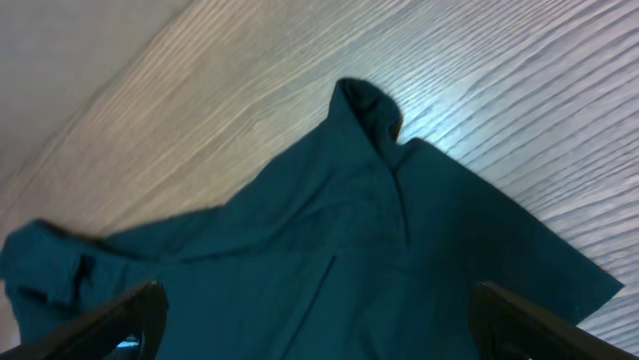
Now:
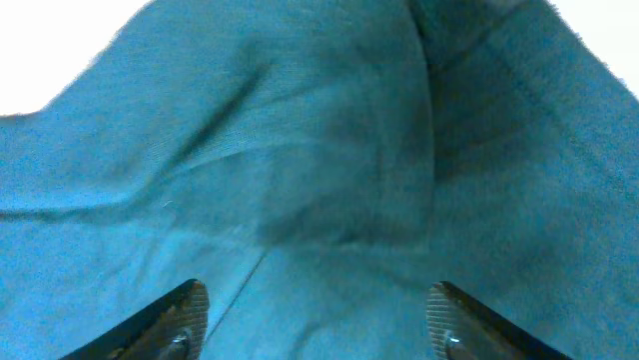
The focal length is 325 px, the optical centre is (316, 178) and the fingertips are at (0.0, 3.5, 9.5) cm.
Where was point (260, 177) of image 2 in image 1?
[329, 223]
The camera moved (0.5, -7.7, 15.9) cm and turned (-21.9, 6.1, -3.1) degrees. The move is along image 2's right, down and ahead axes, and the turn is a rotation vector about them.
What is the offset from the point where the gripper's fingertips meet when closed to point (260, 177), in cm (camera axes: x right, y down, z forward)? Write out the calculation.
Same point in image 1: (329, 223)
Lens distortion: small
Corrected for the turn = (329, 223) rotated by (21.9, -6.1, 3.1) degrees = (295, 96)
Shift in y = 96 - 177 = -81 px
Pixels from centre = 96 - 178 = -82 px
Depth = (focal length · move down - pixels from centre · move ahead) / shift = (325 · (-7.7) - (-82) · 15.9) / (-81) = (-2502.5 - (-1303.8)) / (-81) = -1198.7 / (-81) = 14.8 cm
Right of the camera = (x - centre x) · depth / focal length = (260 - 316) · 14.8 / 325 = -2.6 cm
Down from the camera = (y - centre y) · depth / focal length = (177 - 178) · 14.8 / 325 = 0.0 cm
Offset = (right, down, depth) - fingertips = (-2.6, 0.0, 14.8) - (0.0, 3.5, 9.5) = (-2.6, -3.5, 5.3) cm
Between the fingers? no
